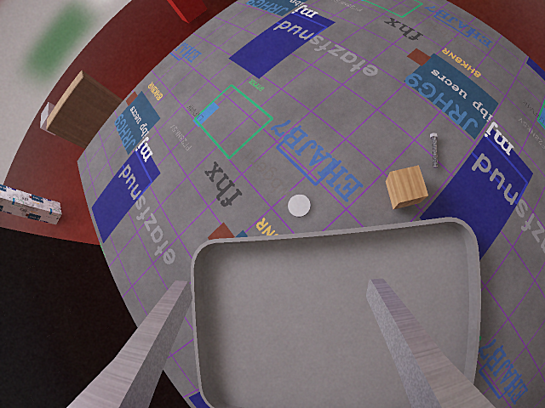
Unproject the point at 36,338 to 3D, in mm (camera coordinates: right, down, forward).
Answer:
(-439, 250, 261)

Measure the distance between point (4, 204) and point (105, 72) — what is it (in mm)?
1670

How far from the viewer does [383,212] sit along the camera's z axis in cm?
21.6

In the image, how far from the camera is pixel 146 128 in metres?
0.337

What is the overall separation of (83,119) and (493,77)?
160.1 cm

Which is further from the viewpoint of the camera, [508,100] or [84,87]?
[84,87]

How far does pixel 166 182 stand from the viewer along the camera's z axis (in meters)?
0.298

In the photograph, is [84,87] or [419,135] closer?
[419,135]

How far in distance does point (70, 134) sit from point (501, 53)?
5.561 ft

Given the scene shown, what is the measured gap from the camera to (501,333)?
0.148 meters

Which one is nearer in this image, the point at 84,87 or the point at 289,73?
the point at 289,73

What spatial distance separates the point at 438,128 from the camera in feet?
0.705

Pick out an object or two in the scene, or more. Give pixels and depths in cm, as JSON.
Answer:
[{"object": "tray", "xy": [322, 315], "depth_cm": 20.8}, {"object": "bolt", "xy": [434, 150], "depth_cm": 20.6}, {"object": "coin", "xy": [299, 205], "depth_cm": 23.9}, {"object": "block", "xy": [406, 187], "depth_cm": 18.8}]

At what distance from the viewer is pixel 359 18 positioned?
0.275 m

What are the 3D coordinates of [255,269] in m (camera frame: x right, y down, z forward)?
(-0.017, 0.064, 0.236)

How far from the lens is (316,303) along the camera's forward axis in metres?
0.213

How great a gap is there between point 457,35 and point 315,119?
10.48 inches

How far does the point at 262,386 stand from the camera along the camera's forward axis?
205mm
